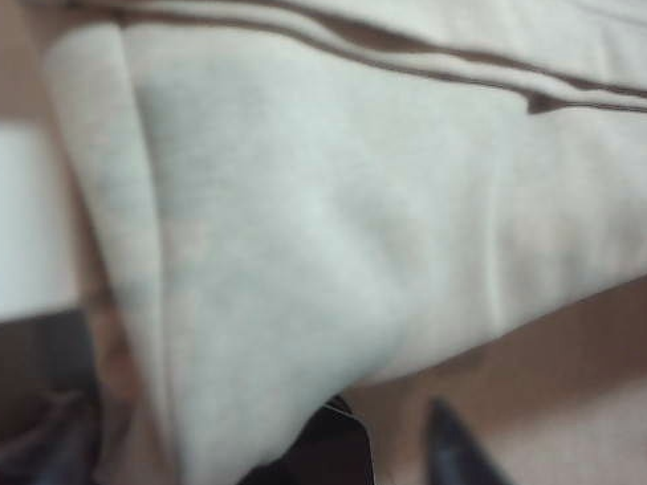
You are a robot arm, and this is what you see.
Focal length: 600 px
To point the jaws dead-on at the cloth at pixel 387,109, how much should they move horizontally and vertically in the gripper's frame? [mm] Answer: Move the gripper 24 millimetres right and 33 millimetres up.
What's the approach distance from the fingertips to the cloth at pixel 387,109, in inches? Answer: 1.9 inches along the approach axis.
